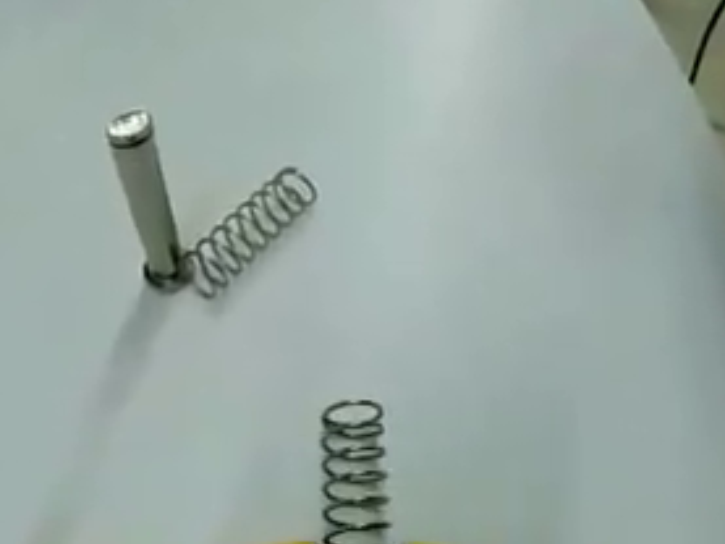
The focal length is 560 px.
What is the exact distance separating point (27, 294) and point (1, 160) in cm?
8.3

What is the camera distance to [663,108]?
25.8cm

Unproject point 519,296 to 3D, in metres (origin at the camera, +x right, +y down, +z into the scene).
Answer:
(0.050, 0.008, 0.170)

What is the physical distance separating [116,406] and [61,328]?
0.04m

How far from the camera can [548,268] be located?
0.587 ft

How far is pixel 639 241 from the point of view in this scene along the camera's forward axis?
0.625 feet

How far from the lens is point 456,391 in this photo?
0.15 meters

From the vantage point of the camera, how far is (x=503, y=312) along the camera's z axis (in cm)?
16.6

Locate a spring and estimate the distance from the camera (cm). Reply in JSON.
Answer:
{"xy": [352, 490], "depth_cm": 12.8}

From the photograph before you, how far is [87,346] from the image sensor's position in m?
0.15

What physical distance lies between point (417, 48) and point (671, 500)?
232 millimetres

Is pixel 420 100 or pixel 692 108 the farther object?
pixel 692 108

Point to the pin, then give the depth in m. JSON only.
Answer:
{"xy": [142, 197], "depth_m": 0.136}

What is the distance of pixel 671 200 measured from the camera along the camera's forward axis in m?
0.21

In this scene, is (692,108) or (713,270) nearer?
(713,270)

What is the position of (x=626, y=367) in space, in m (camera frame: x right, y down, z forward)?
(0.082, 0.029, 0.156)

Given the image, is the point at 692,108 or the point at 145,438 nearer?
the point at 145,438

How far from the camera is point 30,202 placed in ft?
0.60

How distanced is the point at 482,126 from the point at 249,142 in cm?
9.7
